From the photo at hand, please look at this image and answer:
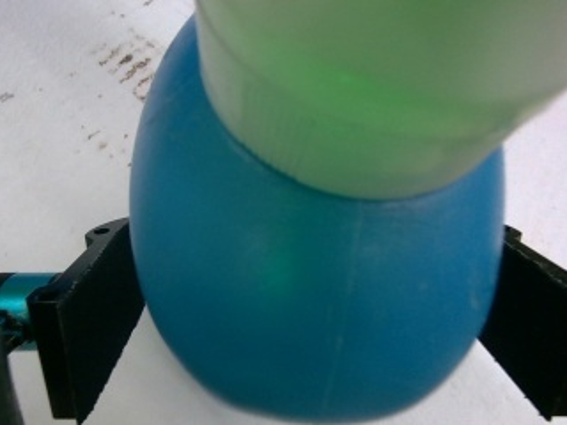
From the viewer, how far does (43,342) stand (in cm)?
6.3

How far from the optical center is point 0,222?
198 mm

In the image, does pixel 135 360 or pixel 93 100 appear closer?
pixel 135 360

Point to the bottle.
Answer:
[305,293]

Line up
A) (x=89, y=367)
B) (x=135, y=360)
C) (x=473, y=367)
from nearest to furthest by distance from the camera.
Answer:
(x=89, y=367) < (x=135, y=360) < (x=473, y=367)

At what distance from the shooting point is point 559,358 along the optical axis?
72 mm

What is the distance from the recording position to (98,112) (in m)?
0.238

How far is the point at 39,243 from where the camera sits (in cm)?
19.7

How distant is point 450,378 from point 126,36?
0.978 feet

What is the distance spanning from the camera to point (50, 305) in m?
0.062

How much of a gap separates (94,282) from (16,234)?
0.163 meters

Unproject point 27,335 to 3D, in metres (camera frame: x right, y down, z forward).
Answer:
(-0.047, 0.023, 0.068)

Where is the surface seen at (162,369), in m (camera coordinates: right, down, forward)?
(-0.059, 0.076, 0.182)

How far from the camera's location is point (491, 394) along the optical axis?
8.00 inches

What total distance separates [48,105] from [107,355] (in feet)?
0.712

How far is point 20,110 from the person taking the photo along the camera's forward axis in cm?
22.9

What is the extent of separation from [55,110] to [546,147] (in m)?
0.334

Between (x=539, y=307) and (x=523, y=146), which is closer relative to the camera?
(x=539, y=307)
